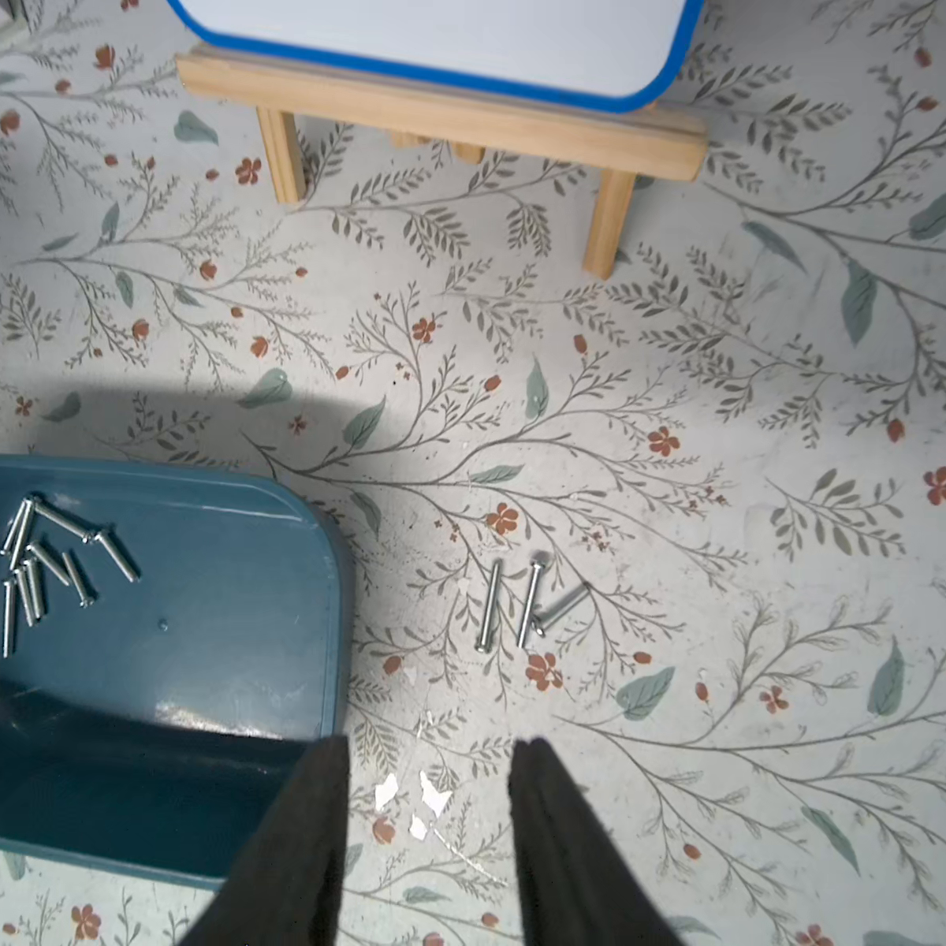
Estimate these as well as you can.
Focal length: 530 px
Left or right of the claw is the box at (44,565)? left
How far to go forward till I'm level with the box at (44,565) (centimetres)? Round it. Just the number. 19
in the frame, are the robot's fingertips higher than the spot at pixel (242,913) yes
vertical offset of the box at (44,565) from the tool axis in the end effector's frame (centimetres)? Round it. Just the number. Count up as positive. -10
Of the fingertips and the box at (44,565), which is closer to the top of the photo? the box at (44,565)
